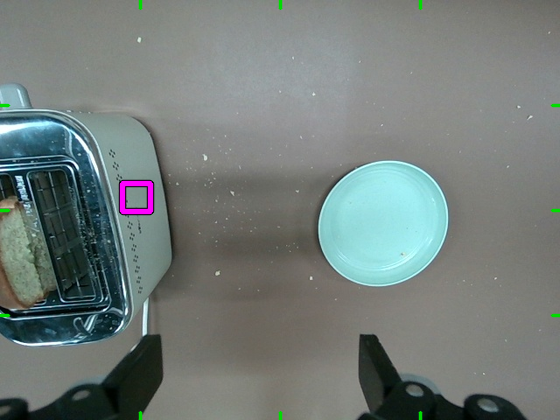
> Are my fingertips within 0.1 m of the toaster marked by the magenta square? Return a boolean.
false
